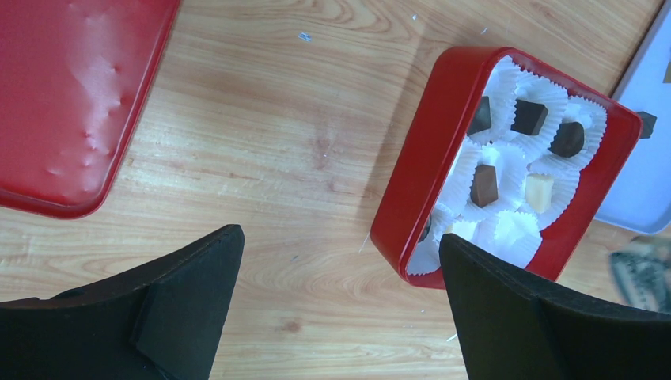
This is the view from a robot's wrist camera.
Which direction, right or left, would you tug the tray at (82, 45) to get it nearer the middle of the image? -> right
Want the red box at (464, 65) closer to the image centre? Push it from which side, right or left? -> right
To slide the tray at (82, 45) away from the centre of the photo, which side of it should I push, right or left? -> right
